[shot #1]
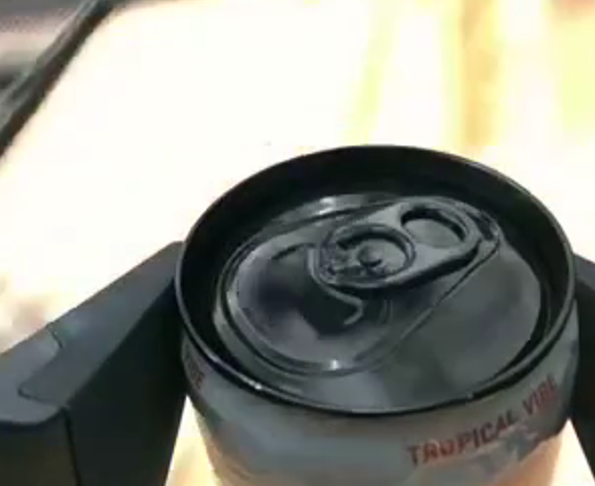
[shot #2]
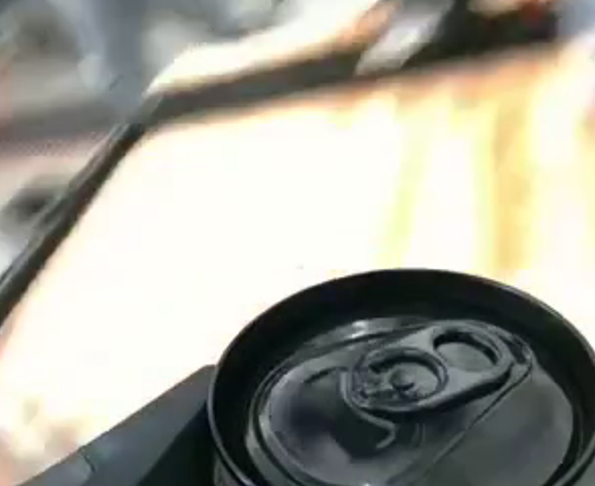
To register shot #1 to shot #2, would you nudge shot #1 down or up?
Down.
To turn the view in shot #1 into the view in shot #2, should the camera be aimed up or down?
Up.
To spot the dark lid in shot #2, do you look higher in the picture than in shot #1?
No.
